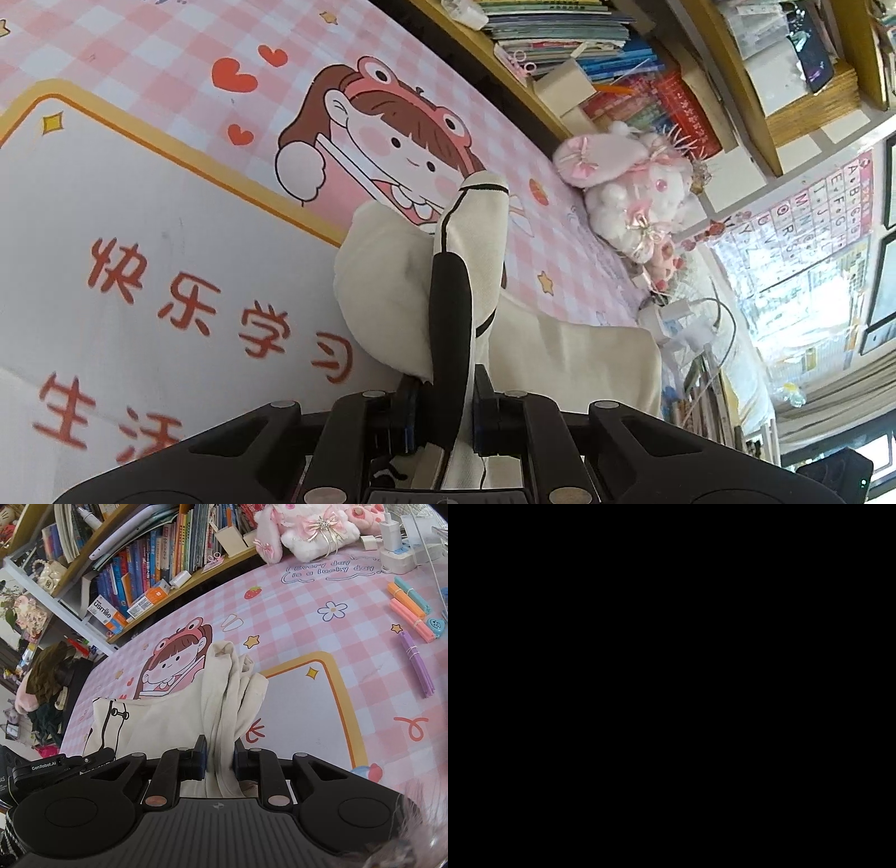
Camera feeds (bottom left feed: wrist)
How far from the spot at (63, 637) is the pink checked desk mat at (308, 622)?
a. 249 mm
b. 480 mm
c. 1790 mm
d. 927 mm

d.

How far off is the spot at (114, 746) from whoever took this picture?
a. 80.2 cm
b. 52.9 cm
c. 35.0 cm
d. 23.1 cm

d.

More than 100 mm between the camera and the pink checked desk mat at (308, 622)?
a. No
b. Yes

b.

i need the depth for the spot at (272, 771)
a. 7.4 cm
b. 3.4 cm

a.

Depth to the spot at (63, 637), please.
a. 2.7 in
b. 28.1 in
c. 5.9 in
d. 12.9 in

b.

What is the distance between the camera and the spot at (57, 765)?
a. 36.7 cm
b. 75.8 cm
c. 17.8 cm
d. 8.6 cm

c.

